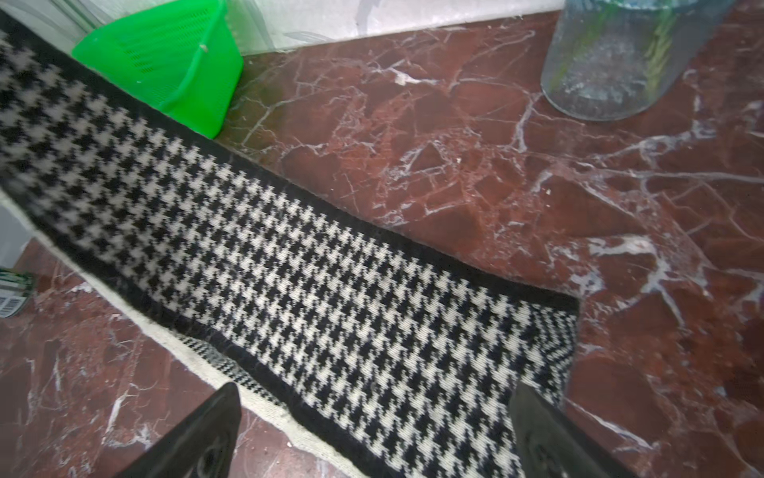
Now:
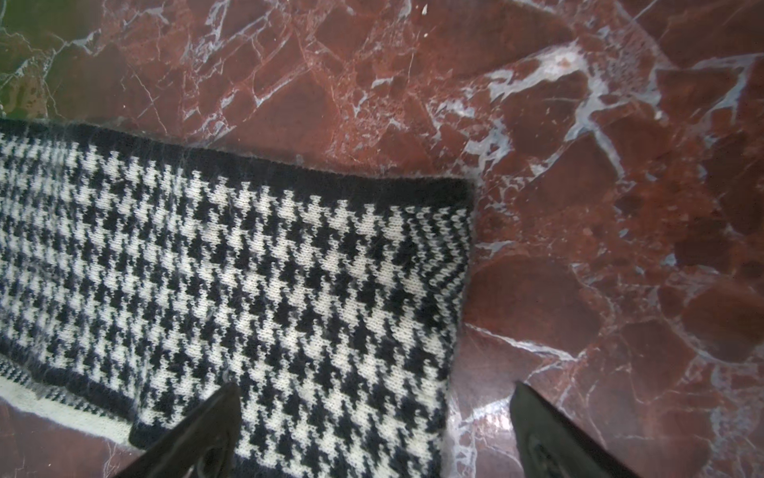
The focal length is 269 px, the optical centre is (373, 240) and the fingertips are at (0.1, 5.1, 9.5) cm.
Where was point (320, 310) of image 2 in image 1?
[456, 356]
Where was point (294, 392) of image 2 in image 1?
[426, 413]
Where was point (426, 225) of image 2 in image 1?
[548, 319]
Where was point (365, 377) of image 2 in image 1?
[487, 415]
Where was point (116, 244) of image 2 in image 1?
[307, 271]
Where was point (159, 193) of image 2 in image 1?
[349, 248]
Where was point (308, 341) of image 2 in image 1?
[444, 376]
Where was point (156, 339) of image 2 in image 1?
[323, 344]
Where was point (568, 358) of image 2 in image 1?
[645, 445]
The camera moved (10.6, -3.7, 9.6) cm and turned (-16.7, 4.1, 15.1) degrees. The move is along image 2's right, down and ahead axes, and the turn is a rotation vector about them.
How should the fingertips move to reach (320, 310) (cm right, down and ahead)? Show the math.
Same point in image 1: (456, 356)
Lens distortion: small
Corrected for the turn = (456, 356) rotated by (16.7, -4.1, -15.1) degrees = (446, 250)
Parallax in x = 446 - 320 = 126 px
Pixels from centre = 446 - 373 = 73 px
Depth = (focal length * move right - pixels from centre * move ahead) / parallax = (269 * 10.6 - 73 * 9.6) / 126 = (2851.4 - 700.8) / 126 = 2150.6 / 126 = 17.1 cm
Right of the camera: about -3.4 cm
Down from the camera: about 4.1 cm
From the fingertips = (right, down, depth) - fingertips = (-3.4, 4.1, 17.1) - (0.1, 5.1, 9.5) = (-3.5, -1.0, 7.6) cm
Is that point where the fingertips would close? no
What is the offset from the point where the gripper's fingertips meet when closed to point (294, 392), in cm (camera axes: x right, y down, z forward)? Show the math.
Same point in image 1: (426, 413)
Lens distortion: small
Corrected for the turn = (426, 413) rotated by (16.7, -4.1, -15.1) degrees = (429, 302)
Parallax in x = 429 - 294 = 135 px
Pixels from centre = 429 - 373 = 56 px
Depth = (focal length * move right - pixels from centre * move ahead) / parallax = (269 * 10.6 - 56 * 9.6) / 135 = (2851.4 - 537.6) / 135 = 2313.8 / 135 = 17.1 cm
Right of the camera: about -5.0 cm
Down from the camera: about 9.0 cm
From the fingertips = (right, down, depth) - fingertips = (-5.0, 9.0, 17.1) - (0.1, 5.1, 9.5) = (-5.1, 3.9, 7.6) cm
Is that point where the fingertips would close? no
